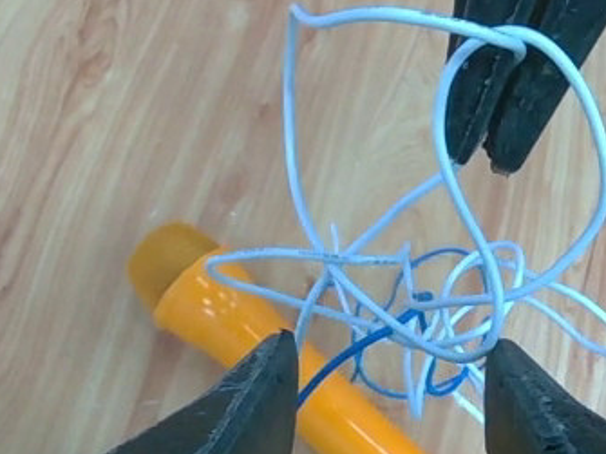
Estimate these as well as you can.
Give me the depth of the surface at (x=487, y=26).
Roughly 11.5cm
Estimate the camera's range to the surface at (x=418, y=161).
Roughly 42.8cm
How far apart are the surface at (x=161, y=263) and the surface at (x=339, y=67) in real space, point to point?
Roughly 16.0cm
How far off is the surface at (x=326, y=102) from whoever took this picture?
Roughly 44.4cm
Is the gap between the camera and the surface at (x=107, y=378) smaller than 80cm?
Yes
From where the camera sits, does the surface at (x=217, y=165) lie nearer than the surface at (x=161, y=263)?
No
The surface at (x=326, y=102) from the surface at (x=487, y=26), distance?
Roughly 33.1cm
